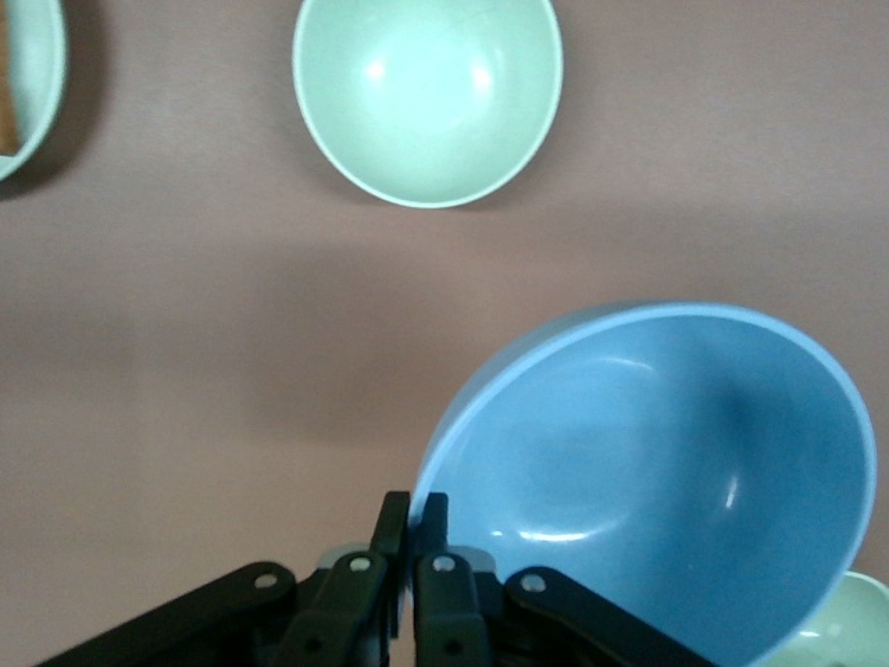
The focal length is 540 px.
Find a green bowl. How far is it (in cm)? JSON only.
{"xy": [427, 97], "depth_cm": 31.7}
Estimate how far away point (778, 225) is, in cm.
35.5
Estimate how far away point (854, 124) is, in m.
0.337
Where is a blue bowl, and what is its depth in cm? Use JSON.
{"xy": [674, 455], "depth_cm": 18.7}
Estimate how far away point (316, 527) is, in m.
0.413
